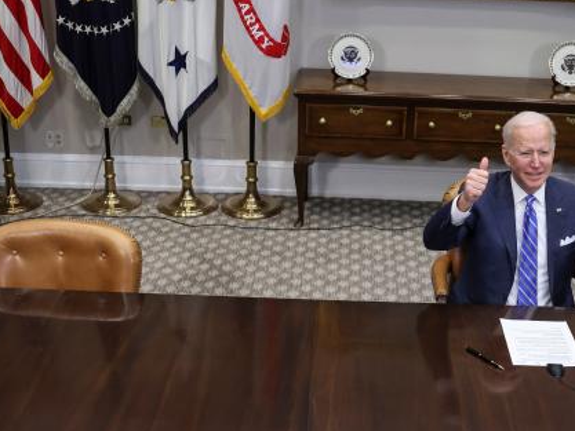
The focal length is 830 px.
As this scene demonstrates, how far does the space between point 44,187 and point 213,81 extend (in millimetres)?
1418

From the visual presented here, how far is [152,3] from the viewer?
4857mm

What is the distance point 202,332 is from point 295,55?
339 cm

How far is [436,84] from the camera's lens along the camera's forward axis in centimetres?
487

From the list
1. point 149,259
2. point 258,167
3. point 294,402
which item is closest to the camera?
point 294,402

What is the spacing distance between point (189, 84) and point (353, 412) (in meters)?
3.55

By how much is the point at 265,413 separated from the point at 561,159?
3435 millimetres

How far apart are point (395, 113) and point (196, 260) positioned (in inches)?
55.1

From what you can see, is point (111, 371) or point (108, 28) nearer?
point (111, 371)

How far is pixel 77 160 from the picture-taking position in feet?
18.3

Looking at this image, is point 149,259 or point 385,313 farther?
point 149,259

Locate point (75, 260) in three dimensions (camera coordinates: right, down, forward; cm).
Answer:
(-64, 14, 257)

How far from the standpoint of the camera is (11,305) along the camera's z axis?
7.34 feet

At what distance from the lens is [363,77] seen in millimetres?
4833

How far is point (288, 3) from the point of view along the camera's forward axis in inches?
191

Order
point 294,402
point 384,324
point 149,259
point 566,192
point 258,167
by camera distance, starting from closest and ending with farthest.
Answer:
point 294,402, point 384,324, point 566,192, point 149,259, point 258,167

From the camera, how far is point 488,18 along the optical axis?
5025 mm

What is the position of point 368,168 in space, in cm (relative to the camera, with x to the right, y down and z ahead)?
(54, -31, 542)

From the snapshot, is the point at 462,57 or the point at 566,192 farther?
the point at 462,57

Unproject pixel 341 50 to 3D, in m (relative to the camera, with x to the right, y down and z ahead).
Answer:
(0.32, -0.95, 4.82)

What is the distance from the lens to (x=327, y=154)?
5.34 m

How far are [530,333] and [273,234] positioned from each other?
292 cm

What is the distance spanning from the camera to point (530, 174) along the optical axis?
253 centimetres
